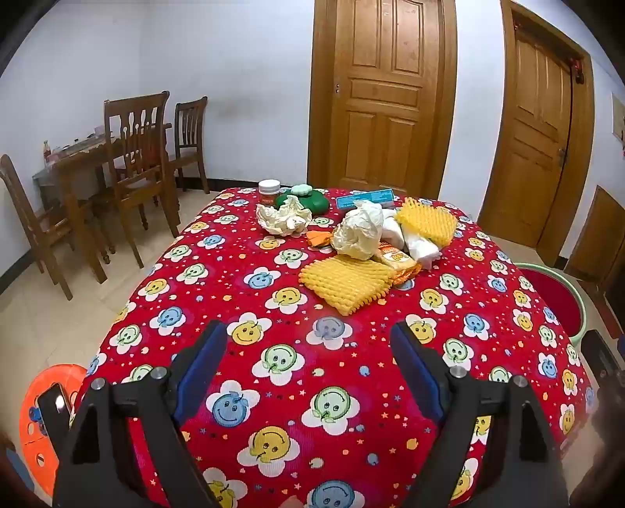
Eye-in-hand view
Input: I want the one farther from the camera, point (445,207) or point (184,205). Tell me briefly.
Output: Of point (445,207) and point (184,205), the more distant from the viewpoint is point (184,205).
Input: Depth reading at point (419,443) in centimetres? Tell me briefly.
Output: Along the camera's viewing axis, point (419,443) is 12 centimetres out.
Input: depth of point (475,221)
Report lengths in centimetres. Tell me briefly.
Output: Measured from the camera, point (475,221) is 146 centimetres away.
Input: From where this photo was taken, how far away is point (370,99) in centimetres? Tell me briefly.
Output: Point (370,99) lies at roughly 145 centimetres from the camera.
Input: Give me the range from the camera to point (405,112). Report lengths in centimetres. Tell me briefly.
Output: The depth of point (405,112) is 141 centimetres.
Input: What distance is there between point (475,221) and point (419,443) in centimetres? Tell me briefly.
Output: Point (419,443) lies at a distance from point (475,221) of about 182 centimetres.
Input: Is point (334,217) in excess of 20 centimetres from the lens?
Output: Yes.
